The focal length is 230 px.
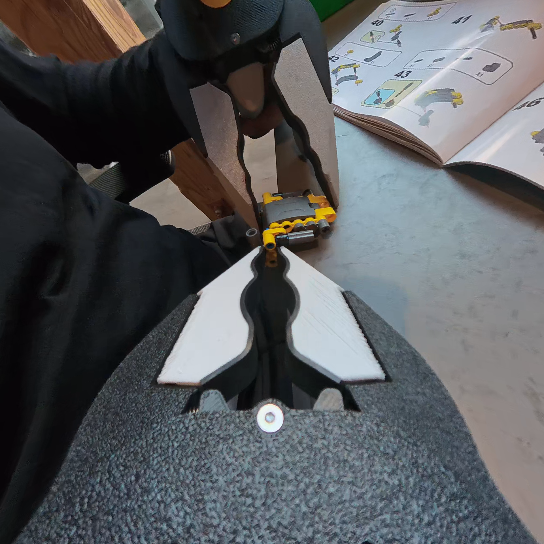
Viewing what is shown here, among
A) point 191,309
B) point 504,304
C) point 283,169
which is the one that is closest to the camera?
point 191,309

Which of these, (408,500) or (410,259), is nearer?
(408,500)

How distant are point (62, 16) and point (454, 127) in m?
0.776

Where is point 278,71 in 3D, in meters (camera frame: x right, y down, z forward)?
(0.004, -0.124, 0.142)

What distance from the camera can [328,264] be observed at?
158mm

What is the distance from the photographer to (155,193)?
5.239 ft

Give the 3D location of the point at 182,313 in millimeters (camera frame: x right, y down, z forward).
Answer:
(-33, 16, 86)

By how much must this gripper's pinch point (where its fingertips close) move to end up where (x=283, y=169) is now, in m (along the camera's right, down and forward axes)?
(0.011, -0.079, 0.056)

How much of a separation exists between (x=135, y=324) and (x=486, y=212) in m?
0.236

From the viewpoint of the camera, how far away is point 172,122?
0.892ft

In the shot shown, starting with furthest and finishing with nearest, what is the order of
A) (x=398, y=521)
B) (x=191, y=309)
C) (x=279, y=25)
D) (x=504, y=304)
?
(x=279, y=25)
(x=504, y=304)
(x=191, y=309)
(x=398, y=521)

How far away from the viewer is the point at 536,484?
0.090 meters

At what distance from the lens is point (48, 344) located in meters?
0.137

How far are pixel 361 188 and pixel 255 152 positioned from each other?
126.5cm

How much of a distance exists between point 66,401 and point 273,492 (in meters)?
0.151

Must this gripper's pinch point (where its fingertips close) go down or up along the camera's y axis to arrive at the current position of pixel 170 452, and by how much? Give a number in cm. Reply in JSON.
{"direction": "down", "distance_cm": 5.0}

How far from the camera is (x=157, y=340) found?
0.074 meters

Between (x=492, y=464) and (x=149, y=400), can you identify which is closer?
(x=149, y=400)

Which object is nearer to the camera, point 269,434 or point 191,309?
point 269,434

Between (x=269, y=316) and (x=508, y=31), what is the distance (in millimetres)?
244

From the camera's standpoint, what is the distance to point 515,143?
0.126 m

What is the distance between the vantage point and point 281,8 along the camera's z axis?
0.432ft

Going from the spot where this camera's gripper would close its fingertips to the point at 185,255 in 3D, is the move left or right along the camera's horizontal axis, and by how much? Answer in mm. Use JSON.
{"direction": "left", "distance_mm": 89}

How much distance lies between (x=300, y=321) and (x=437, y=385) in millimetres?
43

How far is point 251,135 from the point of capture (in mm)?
218

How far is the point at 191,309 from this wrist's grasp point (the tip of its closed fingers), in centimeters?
7.8

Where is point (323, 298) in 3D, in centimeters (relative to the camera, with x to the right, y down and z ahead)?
(2.1, 1.1, 9.3)
